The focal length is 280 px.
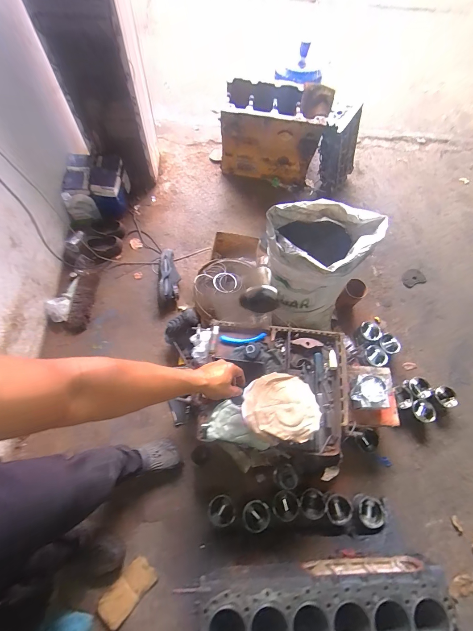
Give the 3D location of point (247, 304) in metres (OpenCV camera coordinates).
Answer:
(0.028, -0.029, 0.735)

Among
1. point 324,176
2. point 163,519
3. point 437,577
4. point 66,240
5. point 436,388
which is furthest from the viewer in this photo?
point 324,176

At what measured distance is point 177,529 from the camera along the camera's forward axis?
1020 millimetres

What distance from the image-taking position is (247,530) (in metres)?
0.983

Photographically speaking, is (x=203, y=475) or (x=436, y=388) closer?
(x=203, y=475)

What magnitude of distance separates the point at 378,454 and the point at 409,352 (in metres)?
0.493

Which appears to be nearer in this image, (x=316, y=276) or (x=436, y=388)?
(x=316, y=276)

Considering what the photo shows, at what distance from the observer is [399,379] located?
1.265 metres

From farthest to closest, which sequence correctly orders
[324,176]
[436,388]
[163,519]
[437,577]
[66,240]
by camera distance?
1. [324,176]
2. [66,240]
3. [436,388]
4. [163,519]
5. [437,577]

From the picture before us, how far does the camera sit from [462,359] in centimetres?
132.9

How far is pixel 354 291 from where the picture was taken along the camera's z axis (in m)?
1.271

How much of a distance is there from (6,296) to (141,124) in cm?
97.7

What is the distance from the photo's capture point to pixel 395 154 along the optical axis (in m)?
1.789

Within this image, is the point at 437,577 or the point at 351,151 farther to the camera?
the point at 351,151

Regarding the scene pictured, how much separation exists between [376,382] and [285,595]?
2.224 ft

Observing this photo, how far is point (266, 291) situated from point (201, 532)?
35.59 inches

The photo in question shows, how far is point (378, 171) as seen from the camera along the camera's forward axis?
1.719 m

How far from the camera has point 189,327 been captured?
43.20 inches

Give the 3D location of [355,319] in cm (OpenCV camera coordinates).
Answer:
(58.7, 1.9, 140.7)

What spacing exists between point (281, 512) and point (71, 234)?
4.919ft

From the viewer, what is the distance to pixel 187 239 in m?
1.535

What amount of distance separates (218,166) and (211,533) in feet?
5.996

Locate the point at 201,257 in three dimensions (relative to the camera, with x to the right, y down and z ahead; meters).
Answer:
(-0.181, -0.302, 1.490)
